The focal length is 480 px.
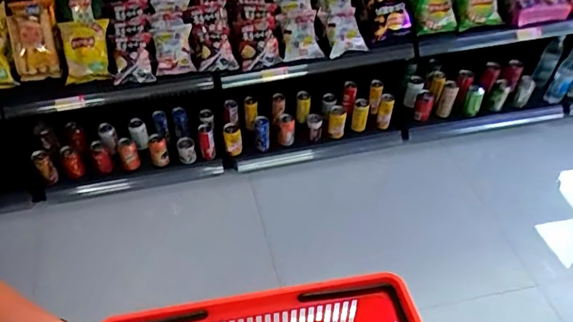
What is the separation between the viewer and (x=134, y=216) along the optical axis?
182.2 cm

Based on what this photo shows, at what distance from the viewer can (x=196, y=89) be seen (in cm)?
159.9

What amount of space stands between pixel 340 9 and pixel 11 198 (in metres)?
1.257

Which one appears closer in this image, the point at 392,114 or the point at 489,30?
the point at 489,30

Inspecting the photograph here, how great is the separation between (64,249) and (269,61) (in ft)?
3.529

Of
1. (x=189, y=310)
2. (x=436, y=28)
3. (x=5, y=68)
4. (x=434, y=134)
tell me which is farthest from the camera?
(x=434, y=134)

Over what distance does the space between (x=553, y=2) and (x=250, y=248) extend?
1.294 meters

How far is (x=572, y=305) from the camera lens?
1.695 meters

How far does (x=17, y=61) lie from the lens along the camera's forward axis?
152.7 cm

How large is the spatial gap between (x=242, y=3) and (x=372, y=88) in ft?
1.758

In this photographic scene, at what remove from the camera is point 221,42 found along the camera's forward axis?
156.3 centimetres

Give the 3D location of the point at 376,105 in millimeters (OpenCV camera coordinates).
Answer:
(313, -193, 1786)

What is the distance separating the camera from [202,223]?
5.987 feet

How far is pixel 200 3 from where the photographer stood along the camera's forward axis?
5.423 feet

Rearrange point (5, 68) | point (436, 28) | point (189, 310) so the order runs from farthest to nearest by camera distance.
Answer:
point (436, 28)
point (5, 68)
point (189, 310)

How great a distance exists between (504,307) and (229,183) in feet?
3.245

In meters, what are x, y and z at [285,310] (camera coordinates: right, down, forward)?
(-0.003, 0.235, 0.736)

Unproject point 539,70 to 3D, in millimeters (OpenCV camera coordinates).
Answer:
(911, -319, 1875)

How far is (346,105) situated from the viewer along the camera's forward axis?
1.744 metres

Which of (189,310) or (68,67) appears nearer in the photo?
(189,310)

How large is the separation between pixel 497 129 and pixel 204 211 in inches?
44.30

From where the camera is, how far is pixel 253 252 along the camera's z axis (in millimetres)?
1847

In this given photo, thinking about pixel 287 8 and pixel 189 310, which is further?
pixel 287 8
